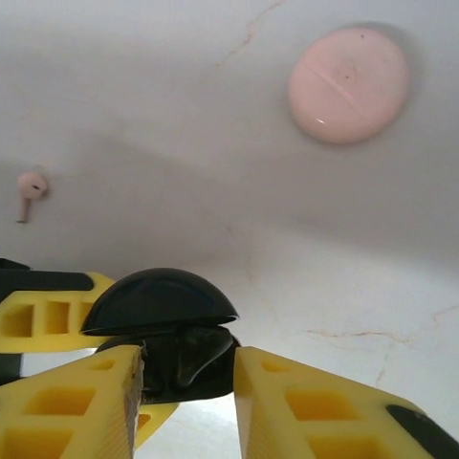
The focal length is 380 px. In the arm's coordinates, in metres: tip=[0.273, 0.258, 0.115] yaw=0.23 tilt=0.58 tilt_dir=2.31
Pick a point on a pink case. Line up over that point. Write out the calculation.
Pink case: at (349, 84)
Going straight down, the gripper lands at: (200, 350)
Gap right in the picture ≈ 0.046 m
Gap up in the picture ≈ 0.097 m
Picture right, in the arm's axes = (cos(yaw), sin(yaw)) = (cos(0.23), sin(0.23)) = (0.974, 0.228)
Picture up, in the arm's axes = (-sin(yaw), cos(yaw)) = (-0.228, 0.974)
Move = gap right · picture right + gap up · picture up = 0.046 · (0.974, 0.228) + 0.097 · (-0.228, 0.974) = (0.023, 0.105) m
Target = tip + move = (0.273, 0.258) + (0.023, 0.105) = (0.296, 0.363) m
Length of the move = √(0.023² + 0.105²) = 0.107 m
Lined up before the move (within 0.02 m)? 0.107 ≥ 0.02, so no
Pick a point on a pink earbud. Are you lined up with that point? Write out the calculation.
Pink earbud: at (30, 188)
Going straight down, the gripper lands at: (200, 350)
Gap right in the picture ≈ -0.128 m
Gap up in the picture ≈ 0.062 m
Picture right, in the arm's axes = (cos(yaw), sin(yaw)) = (cos(0.23), sin(0.23)) = (0.974, 0.228)
Picture up, in the arm's axes = (-sin(yaw), cos(yaw)) = (-0.228, 0.974)
Move = gap right · picture right + gap up · picture up = -0.128 · (0.974, 0.228) + 0.062 · (-0.228, 0.974) = (-0.139, 0.031) m
Target = tip + move = (0.273, 0.258) + (-0.139, 0.031) = (0.134, 0.289) m
Length of the move = √((-0.139)² + 0.031²) = 0.142 m
Lined up (within 0.02 m)? 0.142 ≥ 0.02, so no
